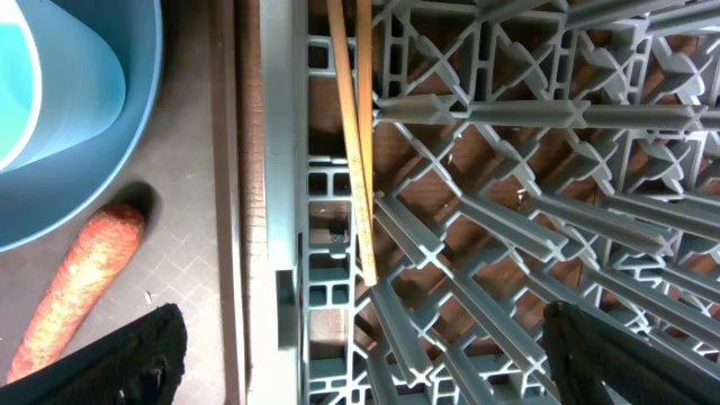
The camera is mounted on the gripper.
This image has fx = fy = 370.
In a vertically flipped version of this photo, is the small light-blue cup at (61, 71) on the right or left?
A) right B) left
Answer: B
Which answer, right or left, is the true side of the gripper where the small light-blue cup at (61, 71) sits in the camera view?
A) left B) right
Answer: A
